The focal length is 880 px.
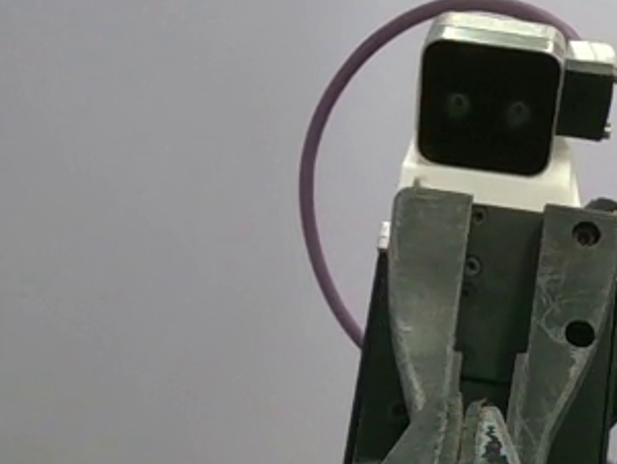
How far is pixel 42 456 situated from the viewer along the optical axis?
0.914 metres

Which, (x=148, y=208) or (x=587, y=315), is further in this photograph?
(x=148, y=208)

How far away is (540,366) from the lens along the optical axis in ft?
0.661

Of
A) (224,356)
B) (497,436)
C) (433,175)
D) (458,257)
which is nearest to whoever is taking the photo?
(497,436)

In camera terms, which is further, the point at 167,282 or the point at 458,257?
the point at 167,282

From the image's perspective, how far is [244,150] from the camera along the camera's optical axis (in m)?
0.863

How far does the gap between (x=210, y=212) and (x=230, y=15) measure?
0.184 metres

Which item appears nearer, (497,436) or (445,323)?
(497,436)

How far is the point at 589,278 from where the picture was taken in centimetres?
22.2

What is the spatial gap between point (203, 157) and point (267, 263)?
116 mm

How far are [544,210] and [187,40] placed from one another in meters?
0.683

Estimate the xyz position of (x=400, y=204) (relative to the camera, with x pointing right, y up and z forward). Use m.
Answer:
(0.026, 0.008, 0.248)

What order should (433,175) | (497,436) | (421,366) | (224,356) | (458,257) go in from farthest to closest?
(224,356) → (433,175) → (458,257) → (421,366) → (497,436)

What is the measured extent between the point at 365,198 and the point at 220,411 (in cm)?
24.6

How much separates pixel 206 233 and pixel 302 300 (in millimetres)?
111

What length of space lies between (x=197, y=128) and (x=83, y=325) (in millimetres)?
218

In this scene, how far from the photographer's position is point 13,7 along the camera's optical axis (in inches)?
36.09

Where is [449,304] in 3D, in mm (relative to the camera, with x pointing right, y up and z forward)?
(36, -18, 219)

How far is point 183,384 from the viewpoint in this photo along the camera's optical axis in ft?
2.884

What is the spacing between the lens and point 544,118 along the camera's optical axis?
0.849 ft

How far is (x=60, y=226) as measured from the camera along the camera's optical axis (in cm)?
90.8

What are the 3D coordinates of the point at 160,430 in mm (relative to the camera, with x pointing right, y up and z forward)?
(-135, -190, 885)

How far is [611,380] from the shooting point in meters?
0.233
